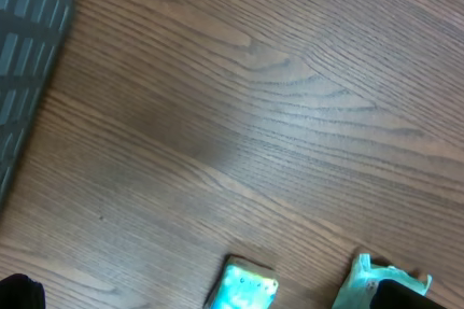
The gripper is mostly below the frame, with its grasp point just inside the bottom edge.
tcp to the small teal packet @ (243,293) along the approach axis, how far about 18.1 cm
Compute the lateral displacement of the small teal packet @ (243,293) from the center of the fingertips. right 3.9 cm
